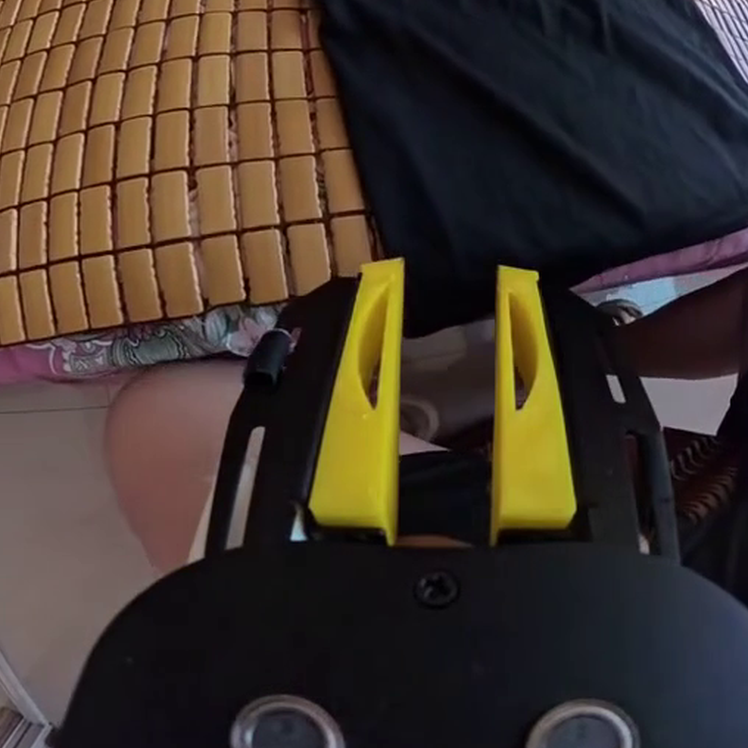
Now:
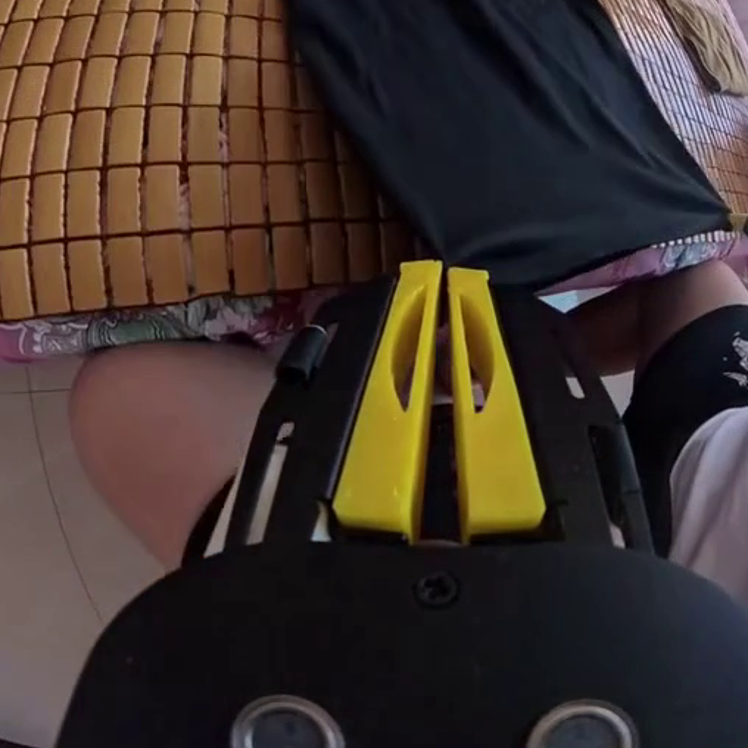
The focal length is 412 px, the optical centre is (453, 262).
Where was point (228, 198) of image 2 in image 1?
[240, 199]
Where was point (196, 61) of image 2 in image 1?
[202, 62]
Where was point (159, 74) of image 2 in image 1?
[166, 81]
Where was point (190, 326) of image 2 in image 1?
[211, 340]
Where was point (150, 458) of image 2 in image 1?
[166, 478]
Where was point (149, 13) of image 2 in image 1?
[154, 24]
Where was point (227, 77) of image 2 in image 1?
[235, 74]
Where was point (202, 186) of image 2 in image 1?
[211, 190]
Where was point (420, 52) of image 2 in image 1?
[449, 19]
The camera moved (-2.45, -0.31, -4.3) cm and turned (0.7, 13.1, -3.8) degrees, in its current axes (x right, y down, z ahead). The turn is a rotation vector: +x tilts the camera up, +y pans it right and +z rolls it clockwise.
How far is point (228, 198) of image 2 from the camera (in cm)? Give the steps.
Same point in image 1: (240, 199)
Lens distortion: too large to triangulate
Depth by eye ≈ 20.9 cm
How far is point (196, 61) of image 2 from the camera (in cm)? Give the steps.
Same point in image 1: (202, 62)
Lens distortion: too large to triangulate
Depth by eye ≈ 20.8 cm
